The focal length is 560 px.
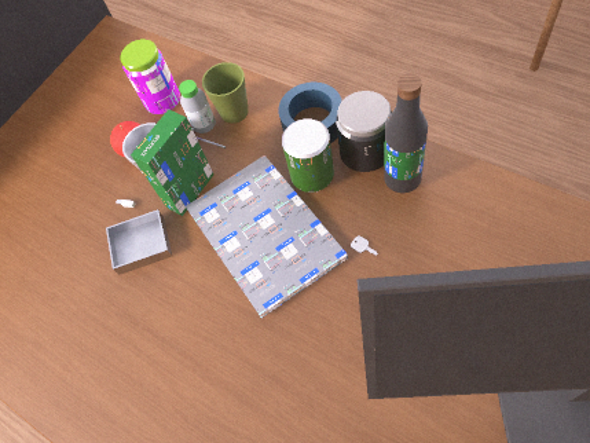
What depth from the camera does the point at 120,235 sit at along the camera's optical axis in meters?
0.944

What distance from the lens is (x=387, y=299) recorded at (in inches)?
13.36

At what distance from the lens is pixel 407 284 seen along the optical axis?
32.5 cm

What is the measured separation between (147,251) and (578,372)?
650mm

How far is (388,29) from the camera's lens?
2076mm

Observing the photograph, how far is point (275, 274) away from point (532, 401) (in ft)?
1.280

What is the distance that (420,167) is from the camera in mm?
864

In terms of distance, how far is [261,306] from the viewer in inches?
33.08

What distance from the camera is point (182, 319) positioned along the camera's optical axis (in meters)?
0.862

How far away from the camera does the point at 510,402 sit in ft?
2.428

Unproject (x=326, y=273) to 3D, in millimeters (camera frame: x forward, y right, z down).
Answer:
(866, 48, 80)

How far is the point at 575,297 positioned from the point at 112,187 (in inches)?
32.64

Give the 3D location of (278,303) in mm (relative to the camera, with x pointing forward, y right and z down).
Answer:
(847, -26, 125)

